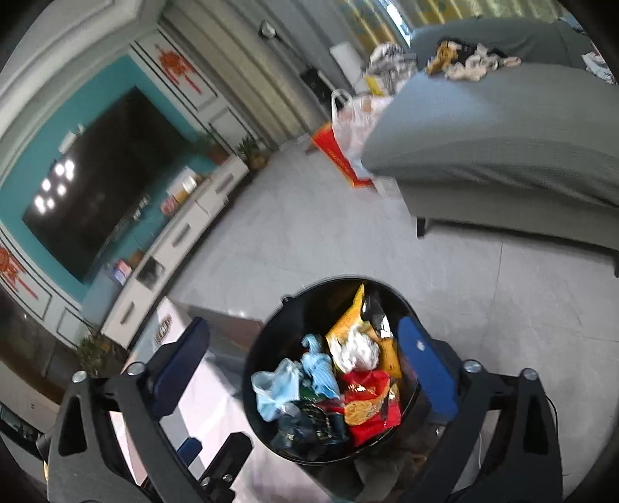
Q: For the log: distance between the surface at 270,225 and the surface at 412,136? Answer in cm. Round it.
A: 112
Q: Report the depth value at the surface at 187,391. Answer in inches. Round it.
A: 13
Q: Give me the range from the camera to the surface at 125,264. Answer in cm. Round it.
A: 158
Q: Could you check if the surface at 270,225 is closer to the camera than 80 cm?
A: nope
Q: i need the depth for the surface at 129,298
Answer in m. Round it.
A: 1.54
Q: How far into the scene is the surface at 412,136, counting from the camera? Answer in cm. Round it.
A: 45
